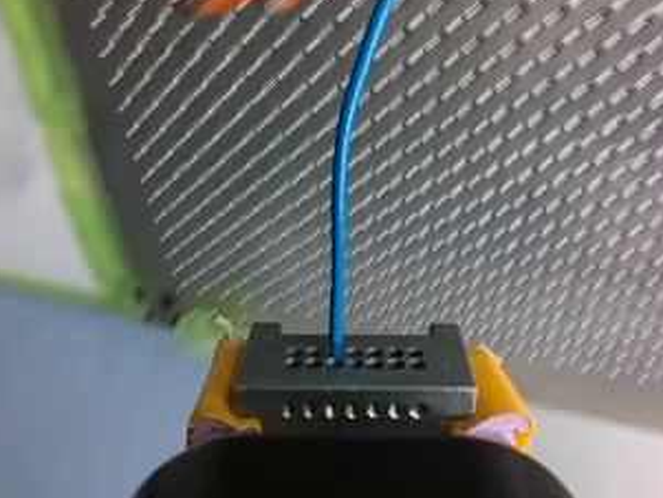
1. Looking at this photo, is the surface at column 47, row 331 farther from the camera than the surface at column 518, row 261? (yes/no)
Yes
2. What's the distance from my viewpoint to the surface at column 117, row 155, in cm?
Maybe 49.5 centimeters.
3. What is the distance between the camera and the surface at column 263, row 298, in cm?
Depth: 55.9 centimeters.
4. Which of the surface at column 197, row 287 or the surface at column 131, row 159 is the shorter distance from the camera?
The surface at column 131, row 159 is nearer.
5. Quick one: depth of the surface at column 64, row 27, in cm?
Somewhere near 43.0 centimeters.
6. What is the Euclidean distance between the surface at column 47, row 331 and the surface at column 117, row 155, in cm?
Estimated: 31.6 centimeters.
